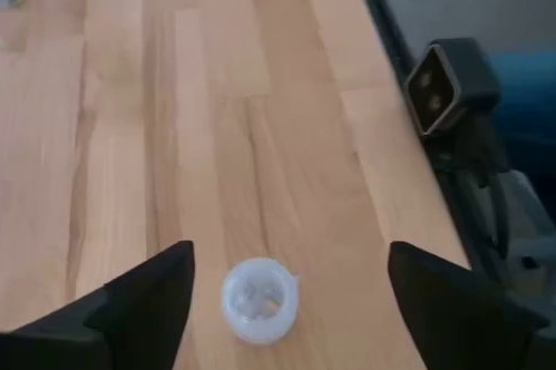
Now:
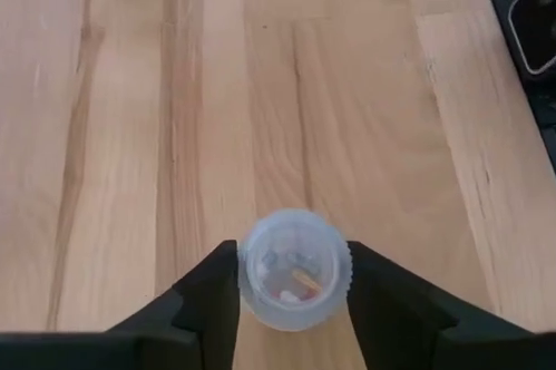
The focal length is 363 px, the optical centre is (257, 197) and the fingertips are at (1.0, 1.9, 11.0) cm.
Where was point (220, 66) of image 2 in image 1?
[191, 138]
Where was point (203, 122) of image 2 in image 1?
[180, 184]
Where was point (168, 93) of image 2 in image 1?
[151, 162]
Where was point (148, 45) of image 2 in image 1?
[133, 125]
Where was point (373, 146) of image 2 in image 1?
[313, 195]
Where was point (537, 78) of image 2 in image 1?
[427, 137]
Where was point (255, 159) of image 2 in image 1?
[223, 212]
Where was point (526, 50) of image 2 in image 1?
[419, 117]
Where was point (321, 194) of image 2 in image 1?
[274, 235]
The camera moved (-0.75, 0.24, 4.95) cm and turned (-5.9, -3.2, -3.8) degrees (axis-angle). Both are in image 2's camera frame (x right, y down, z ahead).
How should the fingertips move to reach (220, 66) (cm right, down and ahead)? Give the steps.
Same point in image 1: (191, 138)
Lens distortion: small
With the camera's turn undone = (191, 138) rotated by (5.9, 3.2, 3.8) degrees = (216, 96)
Shift in y = 96 - 66 = 30 px
Pixels from centre = 96 - 197 = -101 px
Depth = (focal length * move down - pixels from centre * move ahead) / shift = (363 * 0.24 - (-101) * 4.95) / 30 = (87.12 - (-499.95)) / 30 = 587.07 / 30 = 19.6 cm
Right of the camera = (x - centre x) * depth / focal length = (220 - 257) * 19.6 / 363 = -2.0 cm
Down from the camera = (y - centre y) * depth / focal length = (66 - 197) * 19.6 / 363 = -7.1 cm
Offset = (right, down, depth) - fingertips = (-2.0, -7.1, 19.6) - (1.0, 1.9, 11.0) = (-3.0, -9.0, 8.6) cm
Would closing now pinch that exact spot? no
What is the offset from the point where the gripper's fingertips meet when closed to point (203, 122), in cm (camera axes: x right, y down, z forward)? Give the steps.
Same point in image 1: (180, 184)
Lens distortion: small
With the camera's turn undone = (180, 184) rotated by (5.9, 3.2, 3.8) degrees = (203, 142)
Shift in y = 142 - 122 = 20 px
Pixels from centre = 142 - 197 = -55 px
Depth = (focal length * move down - pixels from centre * move ahead) / shift = (363 * 0.24 - (-55) * 4.95) / 20 = (87.12 - (-272.25)) / 20 = 359.37 / 20 = 18.0 cm
Right of the camera = (x - centre x) * depth / focal length = (203 - 257) * 18.0 / 363 = -2.7 cm
Down from the camera = (y - centre y) * depth / focal length = (122 - 197) * 18.0 / 363 = -3.7 cm
Offset = (right, down, depth) - fingertips = (-2.7, -3.7, 18.0) - (1.0, 1.9, 11.0) = (-3.7, -5.6, 7.0) cm
Would closing now pinch that exact spot? no
